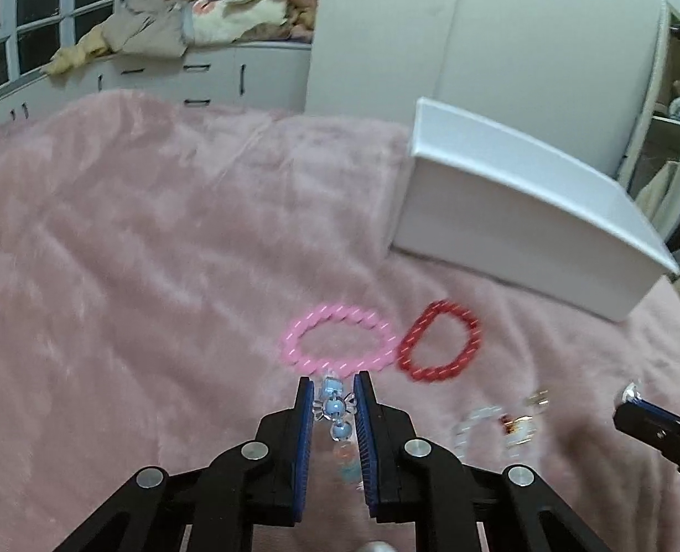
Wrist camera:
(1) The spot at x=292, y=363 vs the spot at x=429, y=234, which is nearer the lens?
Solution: the spot at x=292, y=363
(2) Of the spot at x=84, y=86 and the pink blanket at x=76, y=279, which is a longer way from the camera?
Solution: the spot at x=84, y=86
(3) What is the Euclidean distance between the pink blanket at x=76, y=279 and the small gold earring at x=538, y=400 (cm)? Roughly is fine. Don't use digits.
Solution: thirty-seven centimetres
